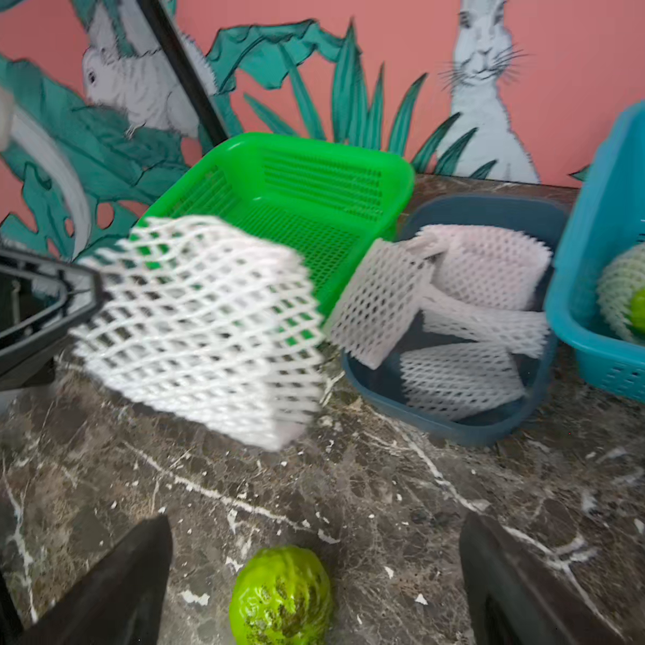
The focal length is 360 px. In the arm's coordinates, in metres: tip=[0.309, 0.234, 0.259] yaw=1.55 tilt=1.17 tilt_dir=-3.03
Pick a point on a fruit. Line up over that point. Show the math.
Fruit: pixel (279, 610)
Where the gripper would land: (409, 612)
Gap right in the picture ≈ -0.079 m
Gap up in the picture ≈ -0.002 m
Picture right, in the arm's axes = (cos(yaw), sin(yaw)) = (cos(1.55), sin(1.55)) = (0.021, 1.000)
Picture up, in the arm's axes = (-sin(yaw), cos(yaw)) = (-1.000, 0.021)
Move = gap right · picture right + gap up · picture up = -0.079 · (0.021, 1.000) + (-0.002) · (-1.000, 0.021) = (0.000, -0.079) m
Target = tip + move = (0.309, 0.234) + (0.000, -0.079) = (0.309, 0.155) m
Distance to move = √(0.000² + (-0.079)²) = 0.079 m
Lined up already (within 0.02 m)? 0.079 ≥ 0.02, so no
